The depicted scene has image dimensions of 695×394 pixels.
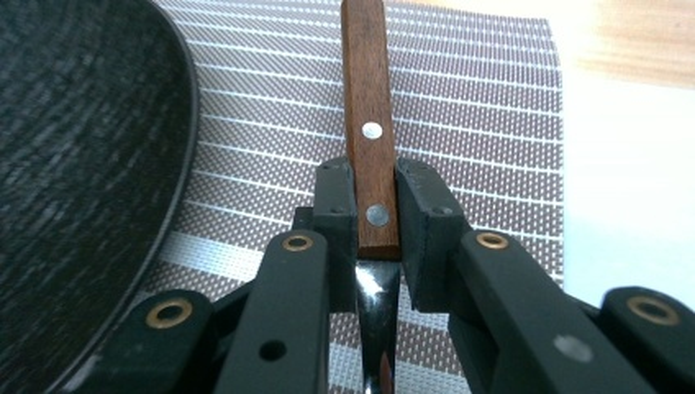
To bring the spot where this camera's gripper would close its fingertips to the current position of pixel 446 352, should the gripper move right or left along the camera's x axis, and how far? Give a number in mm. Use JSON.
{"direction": "right", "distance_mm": 21}

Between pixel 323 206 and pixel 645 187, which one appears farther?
pixel 645 187

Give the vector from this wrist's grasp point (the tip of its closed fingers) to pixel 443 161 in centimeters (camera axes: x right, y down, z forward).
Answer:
(2.7, -2.2, 1.9)

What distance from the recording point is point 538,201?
121 mm

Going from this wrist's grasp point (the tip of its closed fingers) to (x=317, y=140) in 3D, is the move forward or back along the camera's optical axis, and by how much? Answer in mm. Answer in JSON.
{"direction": "forward", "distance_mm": 27}

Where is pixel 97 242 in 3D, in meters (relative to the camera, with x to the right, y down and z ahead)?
(-0.081, 0.014, 0.115)

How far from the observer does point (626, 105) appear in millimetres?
133

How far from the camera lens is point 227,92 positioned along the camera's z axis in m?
0.153

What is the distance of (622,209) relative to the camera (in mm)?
117

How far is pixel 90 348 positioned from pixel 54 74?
0.124m

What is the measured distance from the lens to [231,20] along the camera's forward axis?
0.175 m

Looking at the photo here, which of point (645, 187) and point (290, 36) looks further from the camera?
point (290, 36)

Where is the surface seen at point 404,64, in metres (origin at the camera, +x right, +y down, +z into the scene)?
(0.025, -0.057, 0.152)

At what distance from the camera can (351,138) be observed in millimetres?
103

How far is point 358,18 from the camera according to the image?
4.65 inches

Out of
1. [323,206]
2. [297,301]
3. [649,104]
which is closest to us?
[297,301]

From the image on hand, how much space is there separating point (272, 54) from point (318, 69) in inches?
0.94

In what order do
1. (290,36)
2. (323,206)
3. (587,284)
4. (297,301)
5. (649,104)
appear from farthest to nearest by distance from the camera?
(290,36), (649,104), (587,284), (323,206), (297,301)

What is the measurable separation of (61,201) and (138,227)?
4.3cm

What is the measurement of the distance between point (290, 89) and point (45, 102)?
0.335ft

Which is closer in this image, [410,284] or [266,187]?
[410,284]

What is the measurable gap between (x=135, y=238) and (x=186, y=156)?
1.14 inches

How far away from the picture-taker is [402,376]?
4.05 inches

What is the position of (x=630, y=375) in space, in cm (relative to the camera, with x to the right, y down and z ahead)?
(3.6, 2.2, 4.5)

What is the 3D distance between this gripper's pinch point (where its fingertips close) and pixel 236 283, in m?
0.050

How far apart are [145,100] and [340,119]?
2.92 inches

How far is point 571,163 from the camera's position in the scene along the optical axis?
125 millimetres
